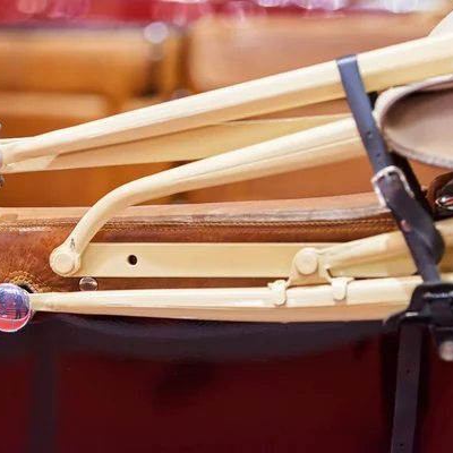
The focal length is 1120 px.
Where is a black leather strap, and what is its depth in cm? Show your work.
Pixel: (393, 178)
Endpoints: (341, 58), (438, 278)
Span in the image = √((438 − 341)² + (278 − 58)²) = 240 px
Actual span ≈ 17.1 cm
Distance = focal length × actual span / span in the image = 1120 × 17.1 / 240 = 79.8 cm
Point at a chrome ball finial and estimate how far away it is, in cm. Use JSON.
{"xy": [8, 307], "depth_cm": 87.2}
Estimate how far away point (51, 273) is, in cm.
89.4
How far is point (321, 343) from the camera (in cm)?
89.3
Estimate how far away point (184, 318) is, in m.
0.883
